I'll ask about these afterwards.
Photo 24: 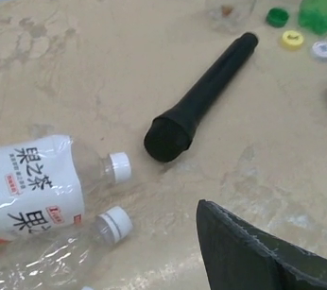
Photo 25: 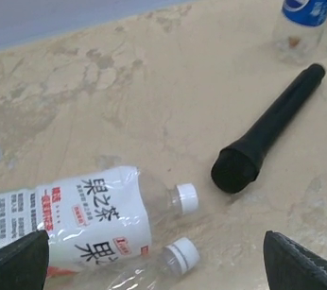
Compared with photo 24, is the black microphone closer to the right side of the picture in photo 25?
yes

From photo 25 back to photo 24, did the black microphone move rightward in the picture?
no

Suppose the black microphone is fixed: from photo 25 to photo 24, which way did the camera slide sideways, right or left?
right

